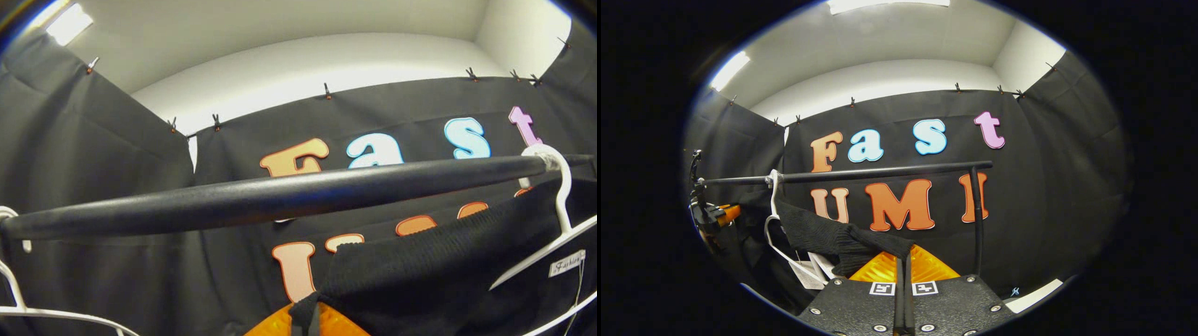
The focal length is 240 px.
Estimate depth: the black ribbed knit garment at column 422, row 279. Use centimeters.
12.8
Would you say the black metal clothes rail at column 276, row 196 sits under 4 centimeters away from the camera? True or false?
false
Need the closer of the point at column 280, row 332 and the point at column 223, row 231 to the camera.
point at column 280, row 332
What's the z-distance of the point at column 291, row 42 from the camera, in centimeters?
203.8
